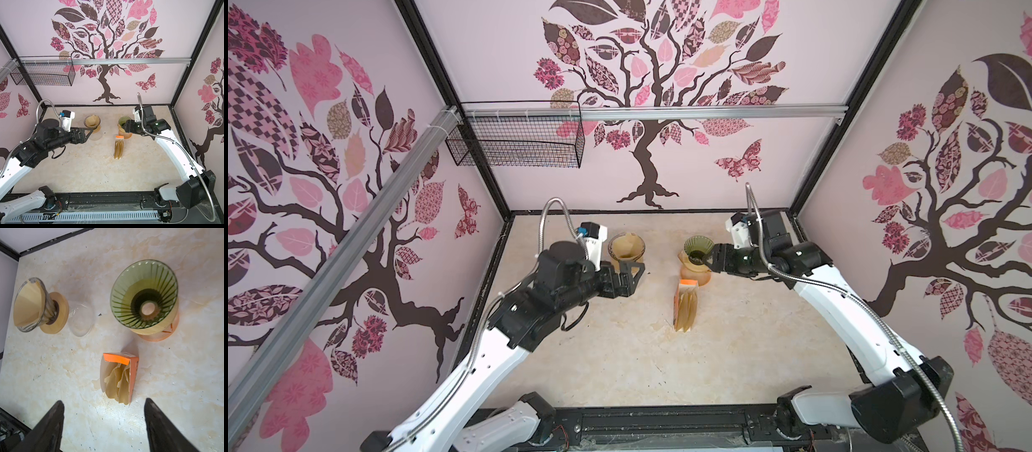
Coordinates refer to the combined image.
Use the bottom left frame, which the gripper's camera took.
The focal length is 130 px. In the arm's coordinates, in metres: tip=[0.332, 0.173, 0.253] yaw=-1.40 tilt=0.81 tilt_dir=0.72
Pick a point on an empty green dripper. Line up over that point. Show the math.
Empty green dripper: at (144, 294)
Where the gripper would land: (149, 374)
Offset right in the image ≈ 0.017 m, after correcting for the viewing angle (in raw pixels, the point is left of the landing spot)
Offset up in the image ≈ 0.142 m
Image right, in the arm's axes = (cos(yaw), sin(yaw)) = (cos(-1.40), sin(-1.40)) = (0.170, -0.985)
Image up, in the arm's axes = (-sin(yaw), cos(yaw)) = (0.985, 0.170)
Move = offset right × image right + offset up × image up = 0.017 × (0.170, -0.985) + 0.142 × (0.985, 0.170) = (0.143, 0.007) m
New position = tip + move = (0.332, 0.173) + (0.143, 0.007) = (0.475, 0.180) m
Distance to move = √(0.143² + 0.007²) = 0.143 m
Lined up before the move (within 0.02 m)? 0.143 ≥ 0.02, so no
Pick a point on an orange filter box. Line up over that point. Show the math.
Orange filter box: at (119, 377)
Where the gripper would land: (149, 374)
Offset right in the image ≈ -0.041 m
Offset up in the image ≈ 0.002 m
Image right, in the arm's axes = (cos(yaw), sin(yaw)) = (cos(-1.40), sin(-1.40)) = (0.170, -0.985)
Image up, in the arm's axes = (-sin(yaw), cos(yaw)) = (0.985, 0.170)
Move = offset right × image right + offset up × image up = -0.041 × (0.170, -0.985) + 0.002 × (0.985, 0.170) = (-0.005, 0.041) m
New position = tip + move = (0.332, 0.173) + (-0.005, 0.041) = (0.327, 0.214) m
Distance to move = √((-0.005)² + 0.041²) = 0.041 m
Lined up before the move (within 0.02 m)? 0.041 ≥ 0.02, so no
